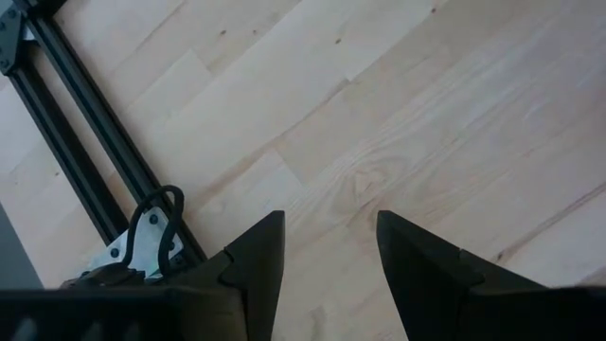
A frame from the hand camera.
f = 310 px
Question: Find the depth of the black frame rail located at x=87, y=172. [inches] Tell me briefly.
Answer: Roughly 13 inches from the viewpoint.

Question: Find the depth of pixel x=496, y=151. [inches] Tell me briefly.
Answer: Roughly 10 inches from the viewpoint.

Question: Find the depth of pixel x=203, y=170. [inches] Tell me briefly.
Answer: Roughly 12 inches from the viewpoint.

